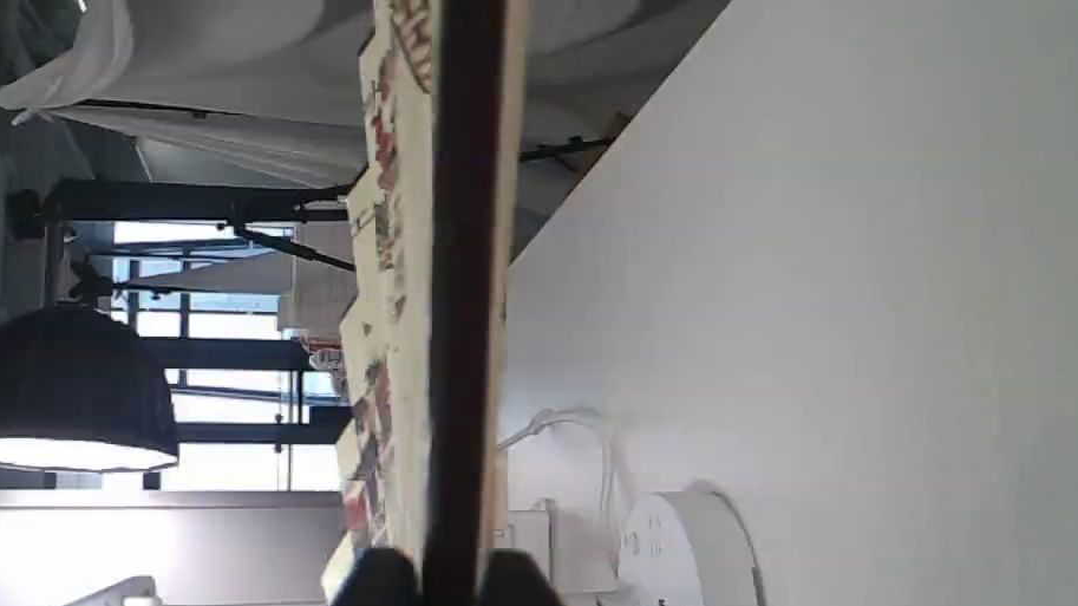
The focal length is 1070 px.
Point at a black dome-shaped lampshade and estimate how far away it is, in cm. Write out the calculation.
Pixel: (57, 405)
Opposite edges: (56, 469), (61, 305)
Apparent span = sqrt((61 - 56)^2 + (469 - 305)^2) = 164 px
Physical span: about 53.8 cm
Distance = focal length * physical span / apparent span = 1070 * 53.8 / 164 = 351.0 cm
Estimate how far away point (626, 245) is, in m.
0.78
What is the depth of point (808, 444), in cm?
49.3
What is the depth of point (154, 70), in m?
2.29
